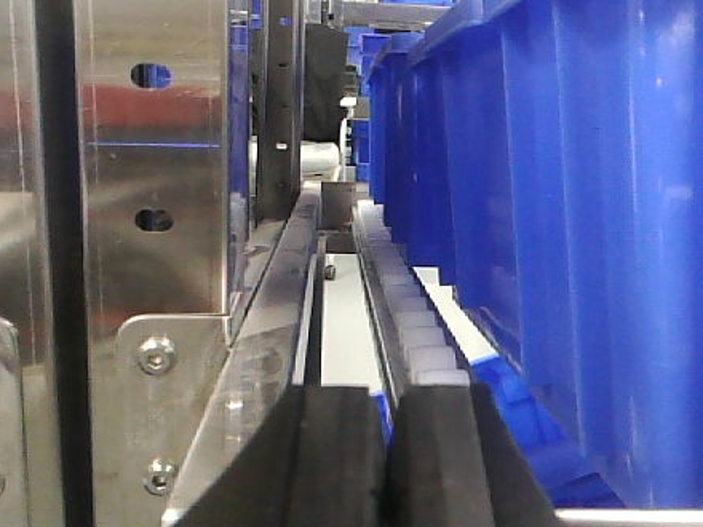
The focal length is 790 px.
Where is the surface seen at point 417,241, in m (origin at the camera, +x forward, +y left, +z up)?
(0.636, -0.053, 0.017)

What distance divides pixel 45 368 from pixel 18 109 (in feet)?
0.286

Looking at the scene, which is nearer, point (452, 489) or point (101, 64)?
point (452, 489)

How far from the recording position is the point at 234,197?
274 mm

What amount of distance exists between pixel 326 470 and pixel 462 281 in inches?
15.10

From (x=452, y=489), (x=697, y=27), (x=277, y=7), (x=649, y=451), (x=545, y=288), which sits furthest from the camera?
(x=277, y=7)

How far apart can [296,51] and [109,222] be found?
64.0cm

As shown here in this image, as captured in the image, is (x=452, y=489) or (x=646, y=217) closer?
(x=452, y=489)

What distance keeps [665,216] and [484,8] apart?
0.120 meters

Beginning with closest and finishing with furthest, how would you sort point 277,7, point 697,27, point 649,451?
1. point 697,27
2. point 649,451
3. point 277,7

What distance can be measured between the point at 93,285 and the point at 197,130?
63mm

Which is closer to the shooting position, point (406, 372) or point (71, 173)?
point (71, 173)

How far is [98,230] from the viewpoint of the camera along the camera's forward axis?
26.3cm

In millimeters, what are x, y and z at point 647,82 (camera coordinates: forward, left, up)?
(207, -79, 48)

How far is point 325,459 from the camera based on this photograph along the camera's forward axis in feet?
0.304

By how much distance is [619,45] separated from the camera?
0.690 ft

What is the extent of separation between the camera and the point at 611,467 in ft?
0.848

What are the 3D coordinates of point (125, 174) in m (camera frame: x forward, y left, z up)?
(0.259, 0.074, 0.029)

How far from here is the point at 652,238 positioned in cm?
21.9

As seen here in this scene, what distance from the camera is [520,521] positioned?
83 millimetres

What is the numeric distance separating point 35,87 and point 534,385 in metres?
0.222

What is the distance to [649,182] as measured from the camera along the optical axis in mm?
214

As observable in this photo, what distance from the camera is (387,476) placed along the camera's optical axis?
3.74 inches
